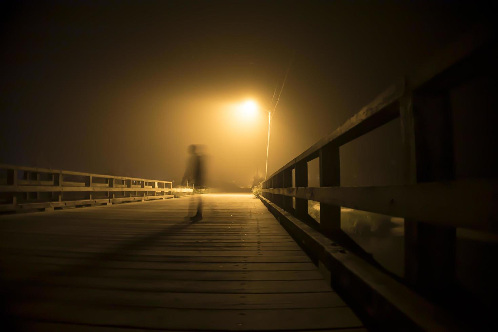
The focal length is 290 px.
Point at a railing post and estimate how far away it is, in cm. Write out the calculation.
Pixel: (423, 169)
Endpoints: (425, 93), (431, 293)
Size in the image = sqrt((431 - 425)**2 + (293 - 93)**2) = 200 px
Physical size ~ 101.1 cm
Distance from the camera = focal length * physical size / size in the image = 290 * 101.1 / 200 = 146.6 cm
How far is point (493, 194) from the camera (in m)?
1.070
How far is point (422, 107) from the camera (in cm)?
143.9
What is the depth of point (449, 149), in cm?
145.0
